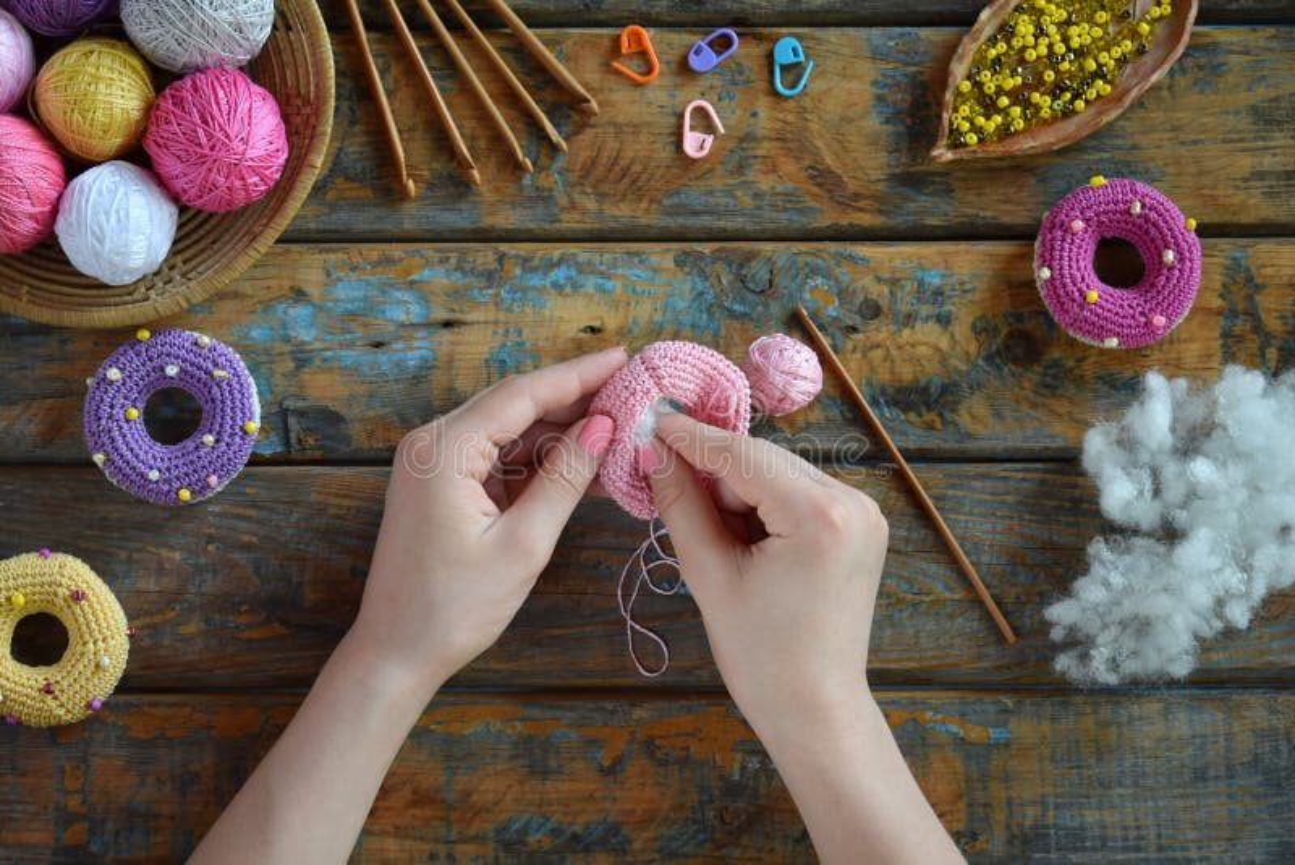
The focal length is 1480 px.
required jaw opening for the white yarn ball at pixel [117, 222] - 4.6 cm
width (the small pink yarn ball at pixel [217, 140]) - 5.3 cm
the yellow yarn ball at pixel [96, 98]_width - 4.6 cm
the small pink yarn ball at pixel [217, 140] camera depth - 55.0 cm
width of the lilac crochet donut at pixel [191, 454] in scene - 6.9 cm
